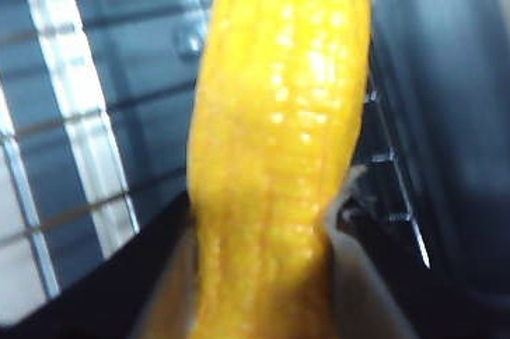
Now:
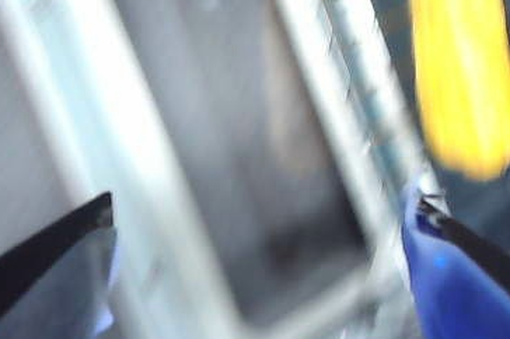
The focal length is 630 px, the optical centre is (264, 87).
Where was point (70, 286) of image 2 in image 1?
on the gripper
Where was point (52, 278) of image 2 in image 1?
on the gripper
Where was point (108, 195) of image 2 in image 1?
on the gripper
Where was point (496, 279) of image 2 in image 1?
on the gripper
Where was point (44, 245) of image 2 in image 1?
on the gripper
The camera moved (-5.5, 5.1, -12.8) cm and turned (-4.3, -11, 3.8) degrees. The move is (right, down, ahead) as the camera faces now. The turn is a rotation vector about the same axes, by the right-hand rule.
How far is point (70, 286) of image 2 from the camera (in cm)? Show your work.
In image 1: it moves with the camera, so can't triangulate
Depth ≈ 10.3 cm
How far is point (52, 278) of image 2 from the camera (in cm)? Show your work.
In image 1: it moves with the camera, so can't triangulate
Depth ≈ 9.6 cm
